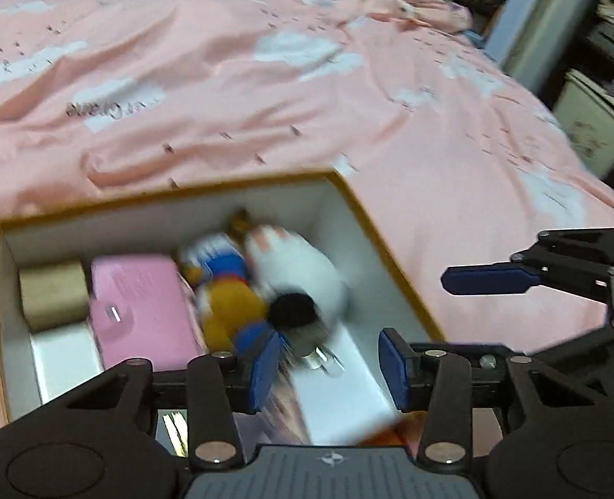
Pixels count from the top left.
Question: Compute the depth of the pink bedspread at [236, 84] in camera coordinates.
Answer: About 53.2 centimetres.

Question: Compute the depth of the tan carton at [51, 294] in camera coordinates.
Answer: About 25.4 centimetres.

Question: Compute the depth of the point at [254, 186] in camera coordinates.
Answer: About 32.5 centimetres.

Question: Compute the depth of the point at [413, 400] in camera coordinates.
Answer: About 9.8 centimetres.

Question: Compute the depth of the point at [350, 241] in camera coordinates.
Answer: About 35.1 centimetres.

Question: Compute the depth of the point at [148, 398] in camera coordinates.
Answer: About 8.1 centimetres.

